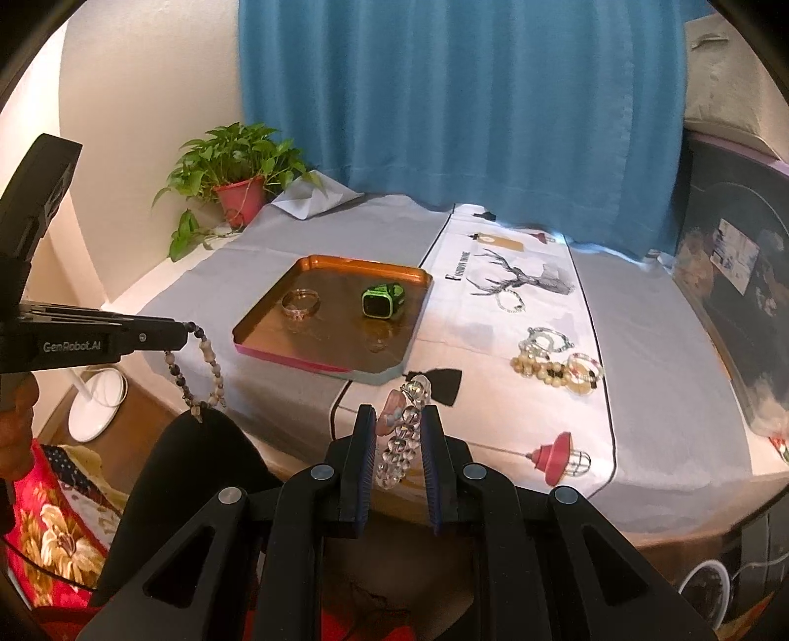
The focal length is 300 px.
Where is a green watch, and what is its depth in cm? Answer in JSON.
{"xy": [382, 301], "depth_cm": 41.9}
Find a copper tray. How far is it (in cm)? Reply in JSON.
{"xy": [340, 343], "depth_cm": 39.8}
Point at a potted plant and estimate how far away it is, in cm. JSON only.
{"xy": [236, 167], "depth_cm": 62.5}
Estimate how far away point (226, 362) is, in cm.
36.9
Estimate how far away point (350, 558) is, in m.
0.600
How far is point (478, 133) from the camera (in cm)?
64.0
